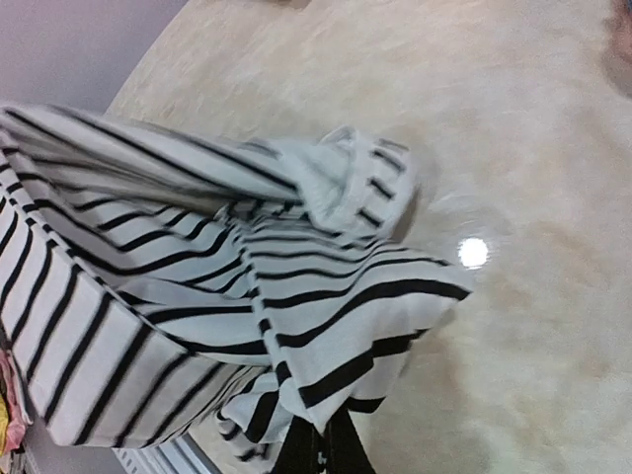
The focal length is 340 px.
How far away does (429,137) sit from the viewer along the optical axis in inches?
9.36

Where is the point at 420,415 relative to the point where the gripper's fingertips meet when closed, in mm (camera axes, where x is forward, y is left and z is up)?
(106, -68, -69)

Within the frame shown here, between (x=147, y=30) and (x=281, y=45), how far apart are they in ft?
1.027

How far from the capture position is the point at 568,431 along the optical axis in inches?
6.12

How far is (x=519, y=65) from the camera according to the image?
0.714ft

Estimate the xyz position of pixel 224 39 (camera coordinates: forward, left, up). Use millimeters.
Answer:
(361, 116, 244)

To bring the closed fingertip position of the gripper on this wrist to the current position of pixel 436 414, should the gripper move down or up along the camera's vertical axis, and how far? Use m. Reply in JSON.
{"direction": "down", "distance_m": 0.067}

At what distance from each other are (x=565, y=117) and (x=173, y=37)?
510 mm

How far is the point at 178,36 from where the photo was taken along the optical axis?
0.413 meters

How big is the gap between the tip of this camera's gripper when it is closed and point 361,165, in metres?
0.136

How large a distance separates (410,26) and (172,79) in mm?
304

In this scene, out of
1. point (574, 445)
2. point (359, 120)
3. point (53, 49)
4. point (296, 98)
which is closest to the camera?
point (574, 445)

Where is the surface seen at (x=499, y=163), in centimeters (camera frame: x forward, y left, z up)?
(21.3, -12.9, 5.2)

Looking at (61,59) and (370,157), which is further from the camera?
(61,59)

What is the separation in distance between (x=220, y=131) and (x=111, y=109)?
27.8 cm

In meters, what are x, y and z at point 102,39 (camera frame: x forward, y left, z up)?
(0.402, 0.347, 0.315)

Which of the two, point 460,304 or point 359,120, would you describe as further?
point 359,120

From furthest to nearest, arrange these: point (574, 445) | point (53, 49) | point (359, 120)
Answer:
point (53, 49) > point (359, 120) > point (574, 445)

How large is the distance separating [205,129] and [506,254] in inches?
11.97

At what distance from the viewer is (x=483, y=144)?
220mm

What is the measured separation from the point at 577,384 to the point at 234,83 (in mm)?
408

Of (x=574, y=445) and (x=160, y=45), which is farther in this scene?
(x=160, y=45)

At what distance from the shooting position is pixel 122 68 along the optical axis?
45.5cm

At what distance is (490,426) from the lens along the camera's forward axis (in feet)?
0.588

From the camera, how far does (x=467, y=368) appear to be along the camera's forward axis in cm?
19.5

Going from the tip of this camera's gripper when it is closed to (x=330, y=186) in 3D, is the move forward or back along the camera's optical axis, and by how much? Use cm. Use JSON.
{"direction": "forward", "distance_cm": 9.5}

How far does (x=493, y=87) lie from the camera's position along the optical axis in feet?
0.735
